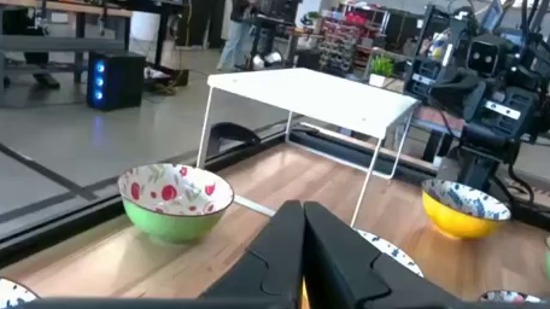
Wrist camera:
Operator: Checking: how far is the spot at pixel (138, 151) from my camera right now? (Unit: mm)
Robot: 2772 millimetres.
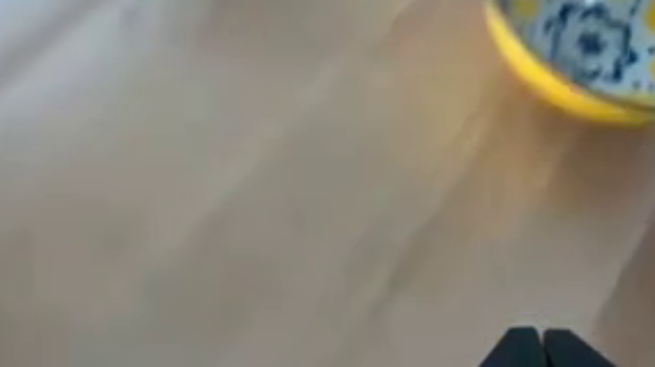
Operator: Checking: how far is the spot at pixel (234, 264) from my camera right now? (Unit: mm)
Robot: 268 millimetres.
